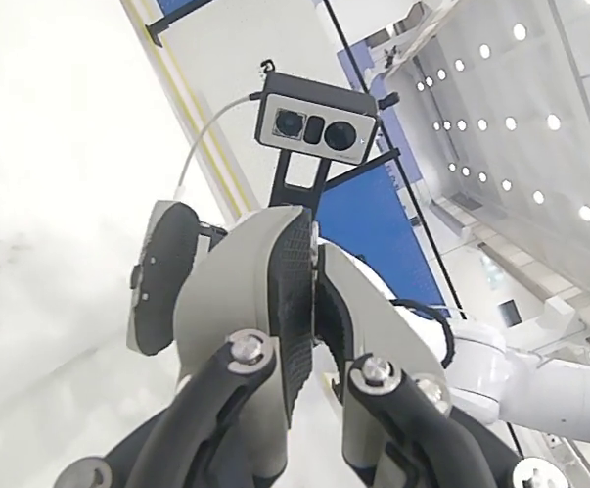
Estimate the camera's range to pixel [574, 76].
4898 millimetres
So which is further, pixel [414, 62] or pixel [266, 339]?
pixel [414, 62]
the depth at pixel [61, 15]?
519 millimetres
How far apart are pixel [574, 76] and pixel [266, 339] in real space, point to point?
5980 millimetres
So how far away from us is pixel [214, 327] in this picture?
104 millimetres
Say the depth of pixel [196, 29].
3138 millimetres
